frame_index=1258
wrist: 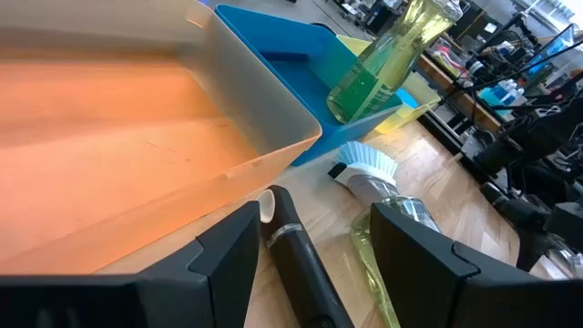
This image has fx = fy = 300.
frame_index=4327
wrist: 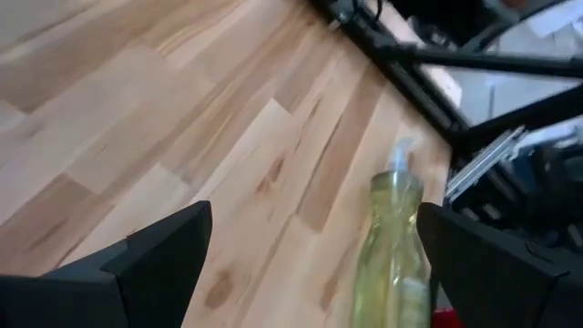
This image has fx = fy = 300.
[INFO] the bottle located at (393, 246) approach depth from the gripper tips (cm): 17.1
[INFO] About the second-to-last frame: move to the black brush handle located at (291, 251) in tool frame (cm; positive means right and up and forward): -1.2, -7.0, +7.7
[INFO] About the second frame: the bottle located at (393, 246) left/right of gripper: right
